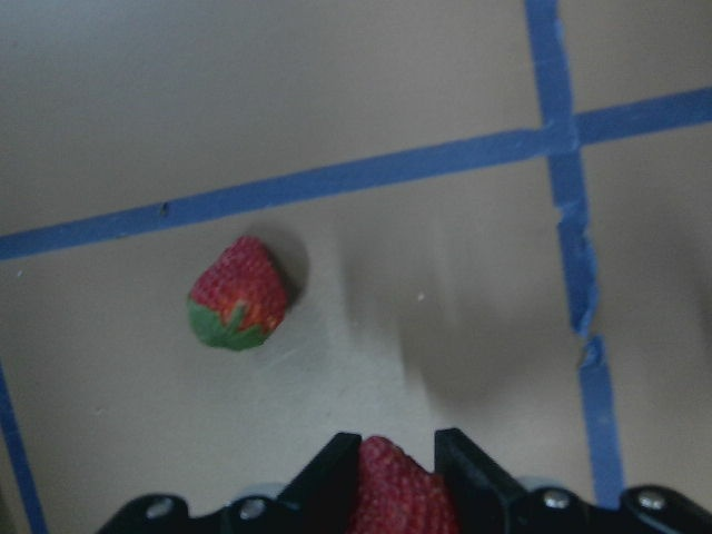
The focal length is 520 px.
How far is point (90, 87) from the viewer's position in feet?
0.621

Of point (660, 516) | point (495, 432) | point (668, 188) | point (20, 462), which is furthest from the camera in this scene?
point (20, 462)

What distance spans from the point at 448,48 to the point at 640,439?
0.138 m

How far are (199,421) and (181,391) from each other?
0.53 inches

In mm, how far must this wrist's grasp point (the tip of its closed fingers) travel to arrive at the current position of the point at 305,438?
44

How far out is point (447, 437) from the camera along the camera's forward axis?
14.2 centimetres

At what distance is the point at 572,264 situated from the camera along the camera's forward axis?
161 mm

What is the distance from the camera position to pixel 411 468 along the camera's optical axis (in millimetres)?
135

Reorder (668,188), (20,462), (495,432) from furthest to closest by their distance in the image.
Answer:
(20,462) > (495,432) > (668,188)

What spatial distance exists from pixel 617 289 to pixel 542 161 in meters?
0.046

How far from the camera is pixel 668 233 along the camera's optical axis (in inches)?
6.04

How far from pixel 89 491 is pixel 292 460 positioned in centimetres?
9.5

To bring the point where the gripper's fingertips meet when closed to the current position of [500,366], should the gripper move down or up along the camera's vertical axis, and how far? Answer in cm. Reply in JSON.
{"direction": "up", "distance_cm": 2.6}

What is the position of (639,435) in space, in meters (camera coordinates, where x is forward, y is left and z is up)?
(0.164, -0.090, -0.053)

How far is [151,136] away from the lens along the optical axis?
18.7 centimetres

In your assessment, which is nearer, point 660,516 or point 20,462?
point 660,516

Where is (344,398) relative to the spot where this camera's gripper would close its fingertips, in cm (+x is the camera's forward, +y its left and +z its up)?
(2.4, 1.7, 1.1)

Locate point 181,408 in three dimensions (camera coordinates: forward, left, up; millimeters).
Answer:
(201, 68, -55)

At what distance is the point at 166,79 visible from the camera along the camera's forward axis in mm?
182

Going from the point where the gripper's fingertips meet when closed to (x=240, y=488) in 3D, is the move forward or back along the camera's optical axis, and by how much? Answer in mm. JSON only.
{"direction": "forward", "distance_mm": 40}

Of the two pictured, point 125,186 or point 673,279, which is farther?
point 125,186

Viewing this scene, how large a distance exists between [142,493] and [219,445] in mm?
44

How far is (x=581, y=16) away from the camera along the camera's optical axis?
150 millimetres

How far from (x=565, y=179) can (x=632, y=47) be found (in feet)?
0.135

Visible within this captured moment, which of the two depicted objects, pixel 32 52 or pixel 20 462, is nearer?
pixel 32 52

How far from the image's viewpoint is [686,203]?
5.95 inches

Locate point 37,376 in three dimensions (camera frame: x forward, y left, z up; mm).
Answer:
(215, 134, -45)
